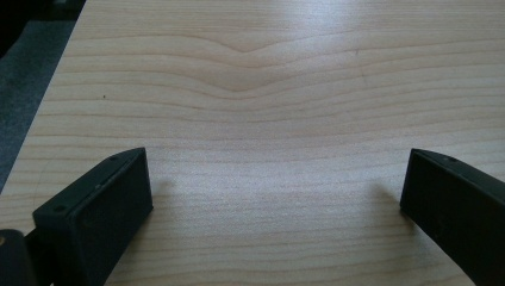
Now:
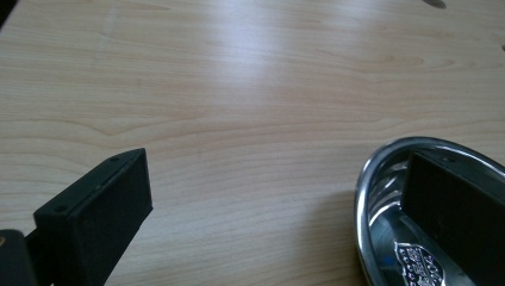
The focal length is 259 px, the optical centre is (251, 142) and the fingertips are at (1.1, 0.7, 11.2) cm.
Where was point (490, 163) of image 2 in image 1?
out of view
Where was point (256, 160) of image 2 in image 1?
[449, 88]
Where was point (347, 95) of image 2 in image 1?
out of view
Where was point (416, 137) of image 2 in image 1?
out of view
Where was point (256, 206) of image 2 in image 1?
[463, 153]
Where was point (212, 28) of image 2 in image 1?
out of view
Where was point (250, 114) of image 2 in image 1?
[427, 27]
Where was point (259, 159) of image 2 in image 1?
[453, 87]
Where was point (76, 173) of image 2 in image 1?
[210, 96]
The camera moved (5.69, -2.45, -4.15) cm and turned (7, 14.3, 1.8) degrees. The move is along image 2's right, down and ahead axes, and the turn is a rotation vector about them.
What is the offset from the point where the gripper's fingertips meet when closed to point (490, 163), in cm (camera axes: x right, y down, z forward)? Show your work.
Same point in image 1: out of view, so can't triangulate
Estimated depth ≈ 17.0 cm
Right of the camera ≈ 15.9 cm
Down from the camera ≈ 1.4 cm
From the fingertips = (right, down, depth) − fingertips = (15.9, 1.4, 17.0) − (1.1, 0.7, 11.2) = (14.8, 0.7, 5.8) cm
Between the fingers? no
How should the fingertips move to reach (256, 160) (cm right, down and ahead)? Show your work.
Same point in image 1: (449, 88)
Lens distortion: small
Corrected for the turn = (449, 88) rotated by (-7, -14.3, -1.8) degrees = (358, 121)
Shift in x = 358 − 256 = 102 px
Pixels from centre = 358 − 251 = 107 px
Depth = (focal length × move right − pixels from centre × move ahead) ÷ shift = (259 × 5.69 − 107 × (-4.15)) ÷ 102 = (1473.71 − (-444.05)) ÷ 102 = 1917.76 ÷ 102 = 18.8 cm
Right of the camera = (x − centre x) × depth ÷ focal length = (256 − 251) × 18.8 ÷ 259 = 0.4 cm
Down from the camera = (y − centre y) × depth ÷ focal length = (160 − 142) × 18.8 ÷ 259 = 1.3 cm
From the fingertips = (right, down, depth) − fingertips = (0.4, 1.3, 18.8) − (1.1, 0.7, 11.2) = (-0.7, 0.6, 7.6) cm
Between the fingers? no
